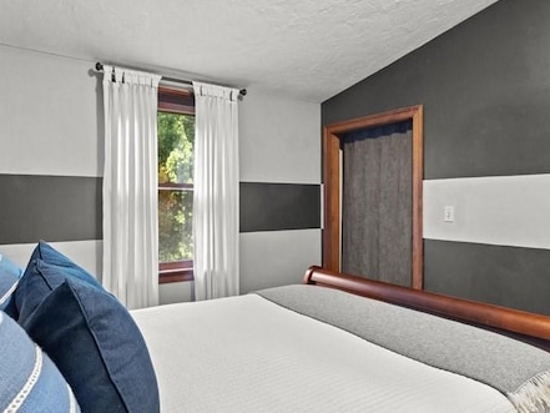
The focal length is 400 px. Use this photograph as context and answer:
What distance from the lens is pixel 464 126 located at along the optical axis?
299cm

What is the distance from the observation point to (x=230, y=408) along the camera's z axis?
3.66ft

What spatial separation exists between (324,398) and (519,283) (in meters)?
2.12

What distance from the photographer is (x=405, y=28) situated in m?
2.98

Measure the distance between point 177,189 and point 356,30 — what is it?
6.06 ft

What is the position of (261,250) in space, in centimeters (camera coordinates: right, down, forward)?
(-14, 41, 378)

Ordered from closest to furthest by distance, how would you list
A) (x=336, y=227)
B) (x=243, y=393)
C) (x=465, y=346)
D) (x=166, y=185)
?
(x=243, y=393)
(x=465, y=346)
(x=166, y=185)
(x=336, y=227)

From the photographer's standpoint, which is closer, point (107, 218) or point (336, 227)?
point (107, 218)

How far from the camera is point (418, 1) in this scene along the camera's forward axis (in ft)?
8.80

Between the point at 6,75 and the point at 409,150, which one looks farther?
the point at 409,150

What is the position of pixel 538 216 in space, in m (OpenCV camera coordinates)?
(1.66, 0.06, 2.62)

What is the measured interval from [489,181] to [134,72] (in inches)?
106

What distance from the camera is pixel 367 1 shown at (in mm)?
2612

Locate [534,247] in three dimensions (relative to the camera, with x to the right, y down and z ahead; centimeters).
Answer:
(166, 26, 264)

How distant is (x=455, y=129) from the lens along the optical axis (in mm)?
3040

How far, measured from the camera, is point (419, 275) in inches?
129

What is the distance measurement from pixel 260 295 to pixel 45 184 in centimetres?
168

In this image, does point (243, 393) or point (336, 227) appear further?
point (336, 227)

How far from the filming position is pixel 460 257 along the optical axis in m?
3.02

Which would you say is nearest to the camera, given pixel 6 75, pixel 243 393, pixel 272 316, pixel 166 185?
pixel 243 393

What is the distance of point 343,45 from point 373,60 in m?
0.41

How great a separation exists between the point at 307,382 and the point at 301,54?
2.57 m

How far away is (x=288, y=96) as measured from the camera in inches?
154
